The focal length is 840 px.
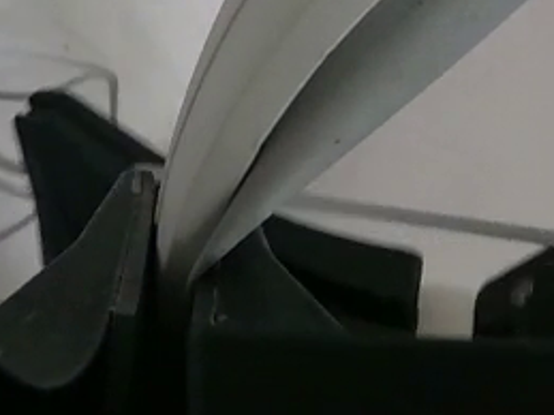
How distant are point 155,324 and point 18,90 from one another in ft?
1.273

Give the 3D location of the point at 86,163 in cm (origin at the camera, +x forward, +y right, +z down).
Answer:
(21.8, -5.0, -1.2)

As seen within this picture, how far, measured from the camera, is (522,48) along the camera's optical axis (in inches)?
36.16

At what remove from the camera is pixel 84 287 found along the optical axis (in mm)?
92

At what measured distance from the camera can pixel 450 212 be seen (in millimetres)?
893

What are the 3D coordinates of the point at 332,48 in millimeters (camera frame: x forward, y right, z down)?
(90, 6, -17)

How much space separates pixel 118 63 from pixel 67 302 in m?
0.453

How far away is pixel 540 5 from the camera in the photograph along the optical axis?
92.7 cm

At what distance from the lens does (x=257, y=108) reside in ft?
0.289

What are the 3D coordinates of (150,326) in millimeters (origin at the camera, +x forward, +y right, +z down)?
(100, -15, 14)

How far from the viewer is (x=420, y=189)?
0.907m

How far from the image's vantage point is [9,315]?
3.34 inches

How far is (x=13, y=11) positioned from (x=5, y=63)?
0.100ft

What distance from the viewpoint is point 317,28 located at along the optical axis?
0.270 ft

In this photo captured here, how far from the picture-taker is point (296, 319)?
85 millimetres

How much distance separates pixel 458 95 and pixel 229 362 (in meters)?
0.919
